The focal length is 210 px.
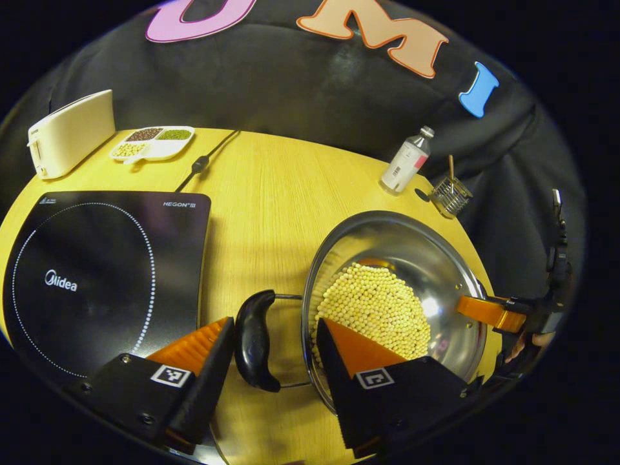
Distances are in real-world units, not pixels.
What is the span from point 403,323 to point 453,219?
484 millimetres

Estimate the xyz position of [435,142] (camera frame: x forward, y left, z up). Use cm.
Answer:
(46.6, -37.8, 29.3)

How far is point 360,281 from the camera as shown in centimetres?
21.8

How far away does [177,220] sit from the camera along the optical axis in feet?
0.514

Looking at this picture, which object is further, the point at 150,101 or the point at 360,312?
the point at 150,101

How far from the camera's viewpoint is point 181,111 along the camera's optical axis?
32.6 cm

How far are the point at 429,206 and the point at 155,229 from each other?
1.870 ft

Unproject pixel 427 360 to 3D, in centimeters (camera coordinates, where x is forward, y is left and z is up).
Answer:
(7.0, -6.2, -6.9)

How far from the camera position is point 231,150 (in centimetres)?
34.2

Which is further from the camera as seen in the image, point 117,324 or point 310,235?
point 310,235

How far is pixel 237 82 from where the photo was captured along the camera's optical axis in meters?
0.303

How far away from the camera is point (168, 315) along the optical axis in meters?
0.105

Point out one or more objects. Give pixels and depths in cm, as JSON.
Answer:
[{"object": "steel pot", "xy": [414, 258], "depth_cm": 24.0}, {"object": "induction cooktop", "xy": [104, 265], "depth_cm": 10.0}]

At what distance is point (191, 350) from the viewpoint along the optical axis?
0.078 metres

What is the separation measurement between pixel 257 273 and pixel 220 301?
52 millimetres

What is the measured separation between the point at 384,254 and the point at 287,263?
0.117 metres

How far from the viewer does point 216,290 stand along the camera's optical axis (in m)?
0.178

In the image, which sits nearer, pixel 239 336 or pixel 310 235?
pixel 239 336
